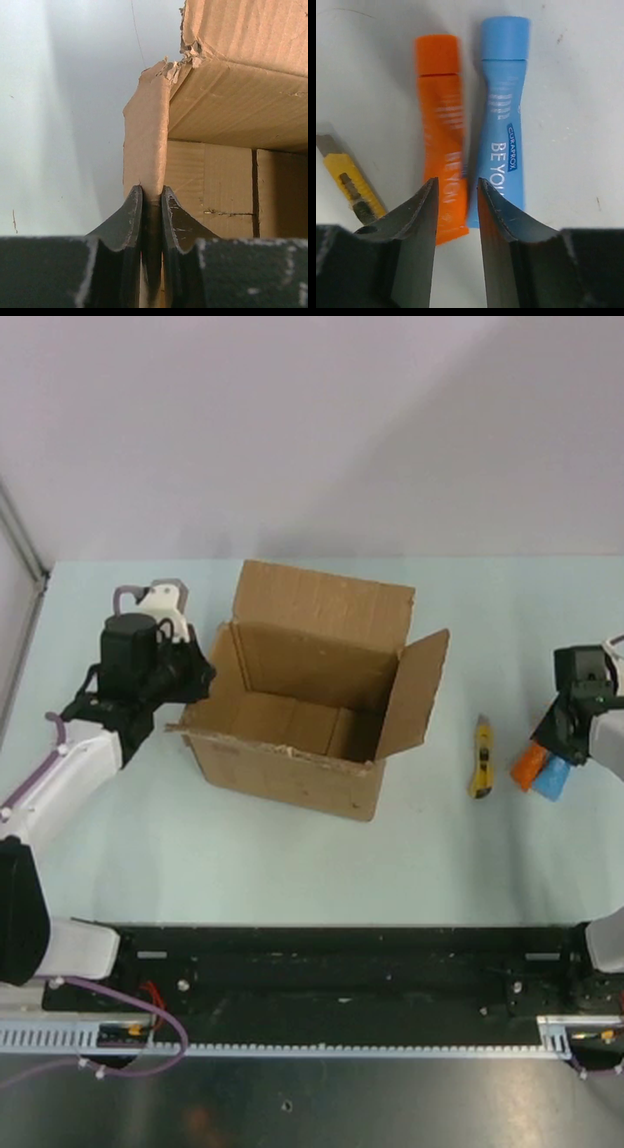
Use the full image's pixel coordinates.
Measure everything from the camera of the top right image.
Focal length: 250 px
| distance from the point at 443,38 to the blue tube seen at 504,109 (millimeters) | 57 |
| distance from the point at 542,135 to the orange tube seen at 441,122 (millimeters) | 82 |
| distance from the point at 324,29 to the point at 456,22 (millimeters) | 103 |
| distance from the point at 501,230 to the point at 436,153 (millimeters) | 98 |
